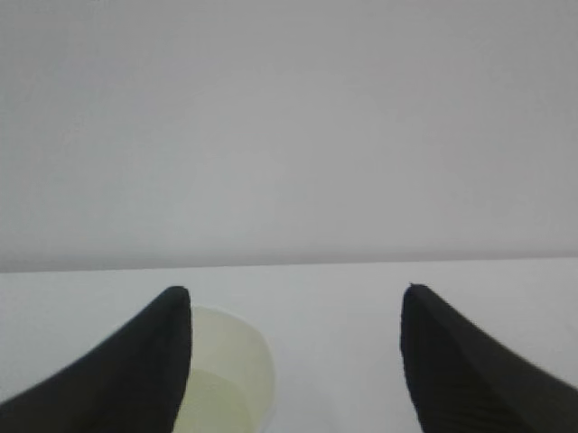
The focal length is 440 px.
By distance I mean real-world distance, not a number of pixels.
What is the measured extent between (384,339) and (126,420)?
34.8 cm

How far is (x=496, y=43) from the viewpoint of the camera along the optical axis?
454mm

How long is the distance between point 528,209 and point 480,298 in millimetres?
153

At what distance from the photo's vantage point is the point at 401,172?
19.66 inches

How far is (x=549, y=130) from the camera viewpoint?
508mm

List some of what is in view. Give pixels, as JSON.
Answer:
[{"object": "paper cup", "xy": [225, 378]}]

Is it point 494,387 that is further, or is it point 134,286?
point 134,286

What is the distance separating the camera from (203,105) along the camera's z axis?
42.8 cm

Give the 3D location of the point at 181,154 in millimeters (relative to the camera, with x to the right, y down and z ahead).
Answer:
(-107, -47, 440)

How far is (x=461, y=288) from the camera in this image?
1.589ft

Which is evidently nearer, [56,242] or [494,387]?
[494,387]

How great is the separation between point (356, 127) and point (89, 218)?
0.939 ft

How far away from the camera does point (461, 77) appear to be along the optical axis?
1.517 feet

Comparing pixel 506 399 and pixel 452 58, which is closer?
pixel 506 399

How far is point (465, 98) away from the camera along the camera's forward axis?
1.553ft

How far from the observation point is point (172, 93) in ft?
1.371

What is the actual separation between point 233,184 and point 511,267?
1.146 feet

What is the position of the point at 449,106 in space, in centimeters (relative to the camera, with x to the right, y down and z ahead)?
(17.0, -10.1, 47.5)
